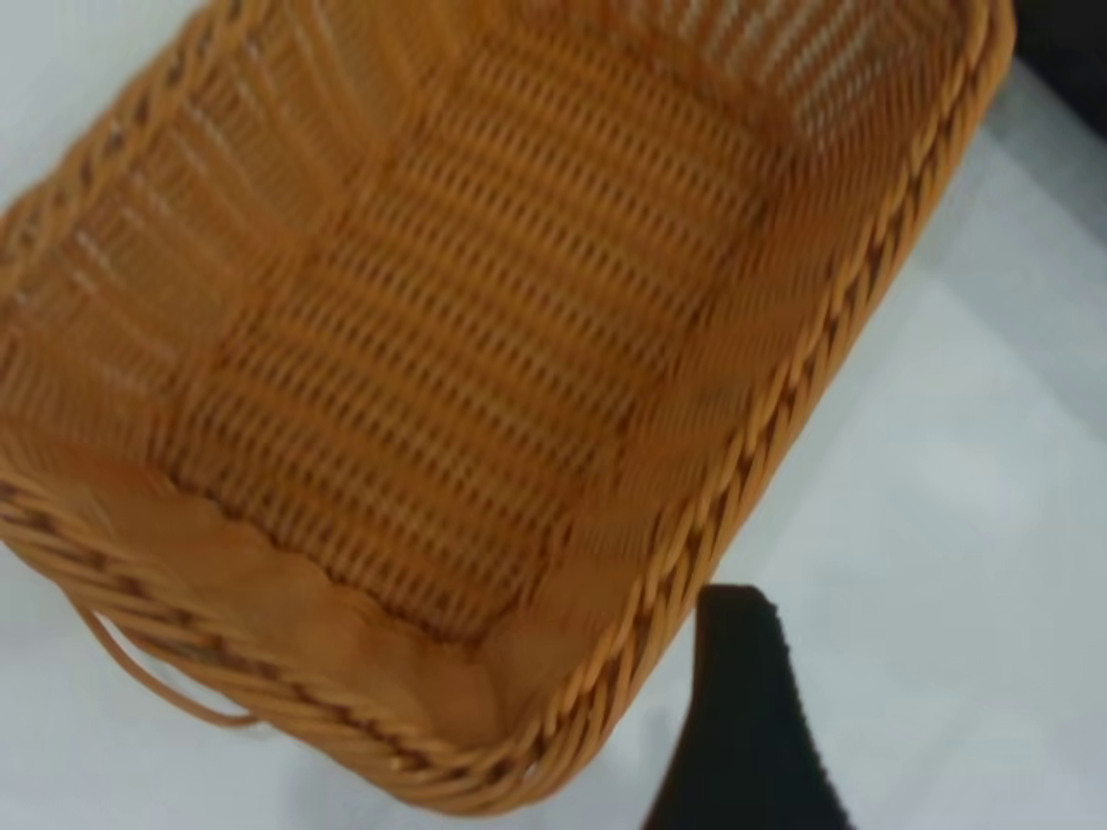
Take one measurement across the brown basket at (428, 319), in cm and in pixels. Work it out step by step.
Actual span ~ 24.5 cm
Edges: (144, 73), (779, 460)
Span in pixels = sqrt((779 - 144)**2 + (460 - 73)**2) = 744 px
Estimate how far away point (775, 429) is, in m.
0.309
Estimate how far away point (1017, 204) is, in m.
0.446
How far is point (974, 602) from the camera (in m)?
0.401
